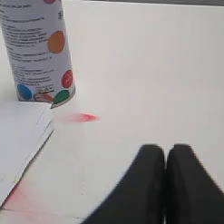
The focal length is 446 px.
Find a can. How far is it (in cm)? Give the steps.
Pixel: (33, 38)
Edges: (2, 30), (64, 18)
Size in the image = sqrt((64 - 2)^2 + (30 - 18)^2) = 63 px
Real size ≈ 5.8 cm
Depth = focal length * real size / size in the image = 446 * 5.8 / 63 = 41.1 cm
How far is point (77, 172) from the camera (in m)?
0.382
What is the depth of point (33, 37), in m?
0.422
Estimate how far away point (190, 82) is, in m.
0.496
